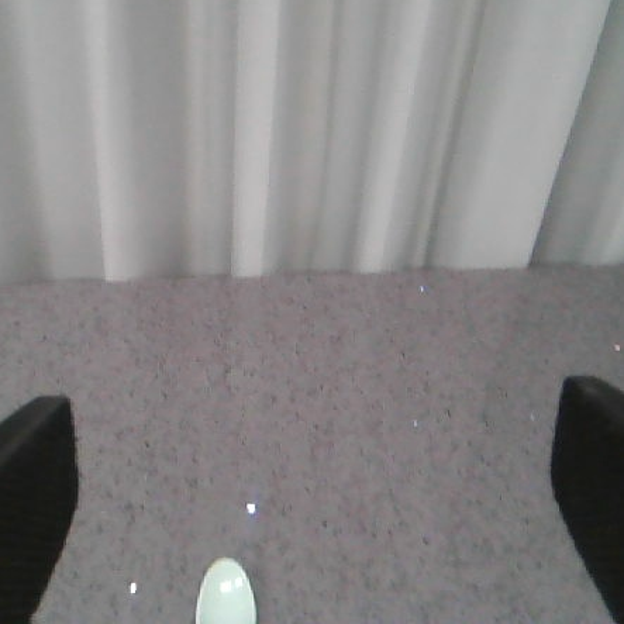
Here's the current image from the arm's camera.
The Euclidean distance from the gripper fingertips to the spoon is 32.6 cm.
